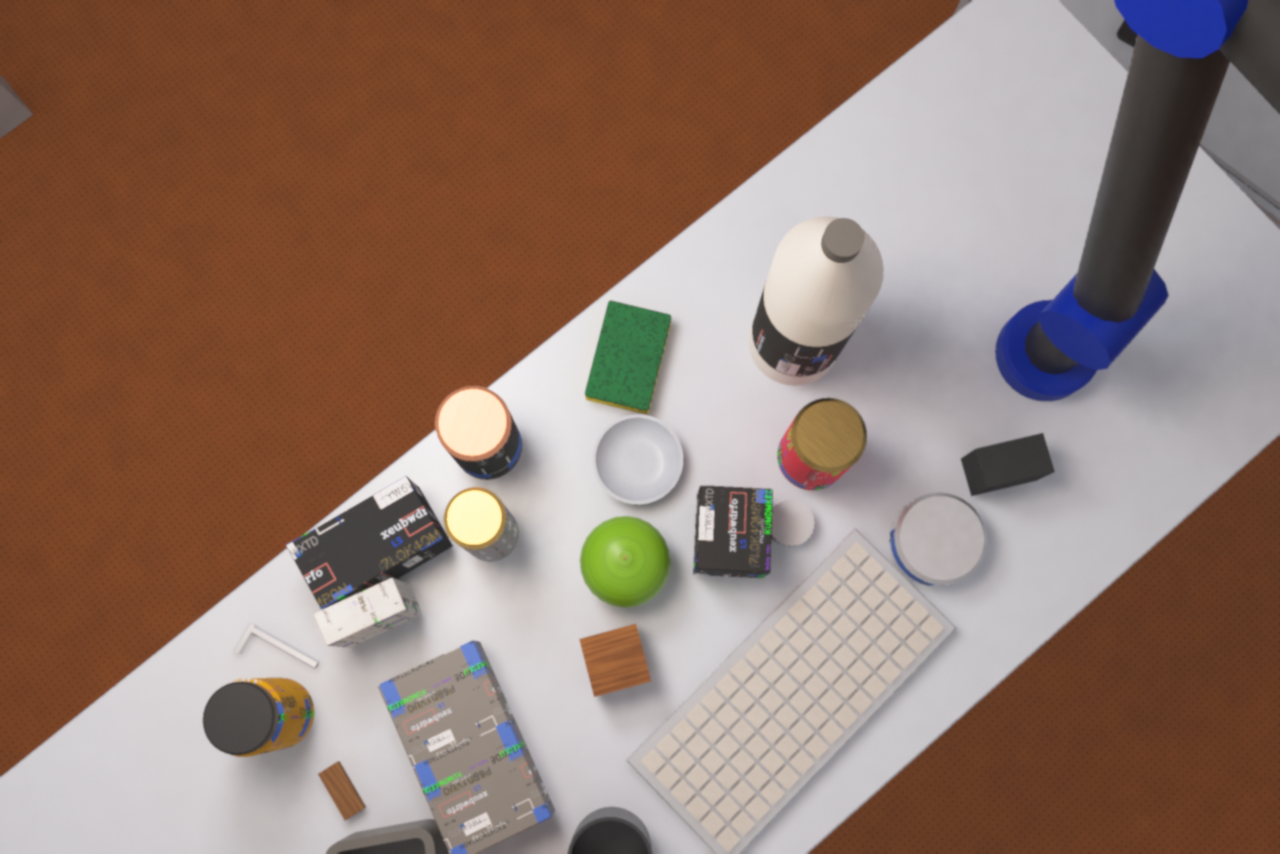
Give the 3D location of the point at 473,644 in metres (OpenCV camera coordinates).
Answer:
(-0.147, 0.192, 1.164)

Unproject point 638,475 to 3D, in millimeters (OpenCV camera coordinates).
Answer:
(-1, 46, 1248)

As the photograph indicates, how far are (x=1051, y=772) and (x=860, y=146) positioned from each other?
3.941 ft

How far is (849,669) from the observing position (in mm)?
1203

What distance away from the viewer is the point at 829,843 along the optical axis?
6.741 feet

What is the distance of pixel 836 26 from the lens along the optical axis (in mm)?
2307

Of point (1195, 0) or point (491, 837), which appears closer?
point (1195, 0)

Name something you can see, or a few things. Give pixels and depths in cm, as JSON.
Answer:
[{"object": "bottle", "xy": [814, 299], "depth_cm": 102.3}, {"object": "can", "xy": [938, 539], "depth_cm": 120.7}]

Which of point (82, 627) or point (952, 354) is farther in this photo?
point (82, 627)

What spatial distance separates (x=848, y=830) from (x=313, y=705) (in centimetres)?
112.3

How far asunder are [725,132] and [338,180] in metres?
0.668

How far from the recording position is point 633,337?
4.106ft

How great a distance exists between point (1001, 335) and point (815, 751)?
1.408ft

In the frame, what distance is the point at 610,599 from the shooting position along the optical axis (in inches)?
46.27

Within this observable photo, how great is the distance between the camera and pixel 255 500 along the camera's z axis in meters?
2.149

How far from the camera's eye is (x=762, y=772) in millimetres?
1186

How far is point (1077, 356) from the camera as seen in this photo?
1124 mm

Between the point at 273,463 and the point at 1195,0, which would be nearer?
the point at 1195,0
